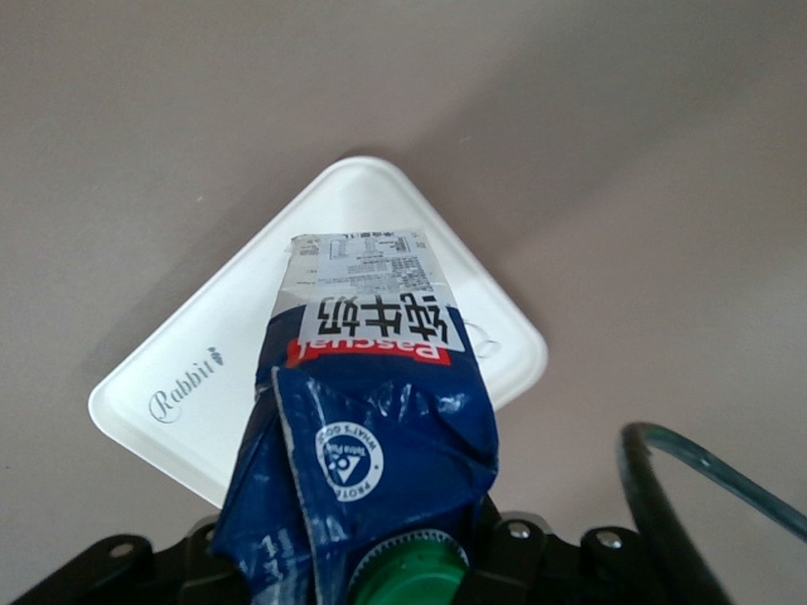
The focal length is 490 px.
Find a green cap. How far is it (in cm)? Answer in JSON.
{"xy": [416, 570], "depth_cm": 10.0}
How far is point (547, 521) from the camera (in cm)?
45.8
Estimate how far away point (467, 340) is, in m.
0.147
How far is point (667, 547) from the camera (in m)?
0.090
